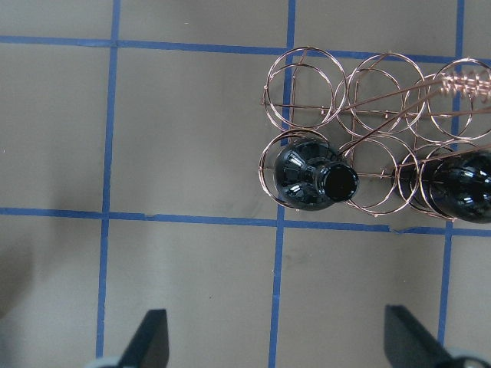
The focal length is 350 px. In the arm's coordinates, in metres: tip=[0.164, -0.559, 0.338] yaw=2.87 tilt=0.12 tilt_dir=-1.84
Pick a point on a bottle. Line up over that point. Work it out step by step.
Bottle: at (314, 179)
Spot straight below the gripper: (257, 232)
Error right in the image: about 0.037 m
Error up in the image: about 0.064 m
Image right, in the arm's axes = (cos(yaw), sin(yaw)) = (cos(2.87), sin(2.87)) = (-0.963, 0.268)
Image up, in the arm's axes = (-sin(yaw), cos(yaw)) = (-0.268, -0.963)
Move = error right * image right + error up * image up = 0.037 * (-0.963, 0.268) + 0.064 * (-0.268, -0.963) = (-0.053, -0.052) m
New position = tip + move = (0.164, -0.559) + (-0.053, -0.052) = (0.111, -0.611) m
Distance to move = sqrt((-0.053)^2 + (-0.052)^2) = 0.074 m
Already lined up (within 0.02 m)? 0.074 >= 0.02, so no
